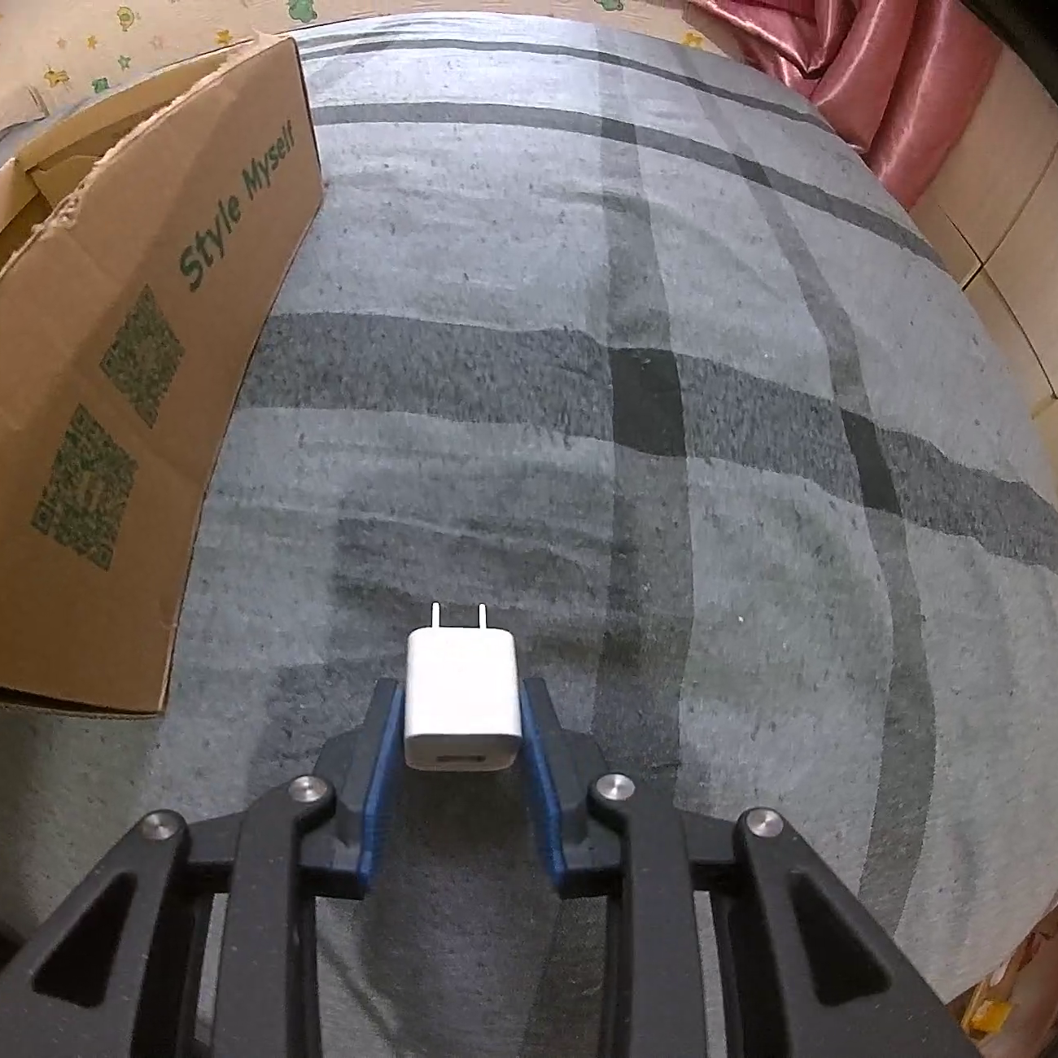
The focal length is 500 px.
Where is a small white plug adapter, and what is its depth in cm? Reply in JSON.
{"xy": [462, 677], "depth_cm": 11.2}
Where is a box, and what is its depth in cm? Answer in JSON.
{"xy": [51, 585], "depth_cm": 8.8}
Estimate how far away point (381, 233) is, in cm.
21.2
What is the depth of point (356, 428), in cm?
17.0
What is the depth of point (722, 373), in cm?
17.9
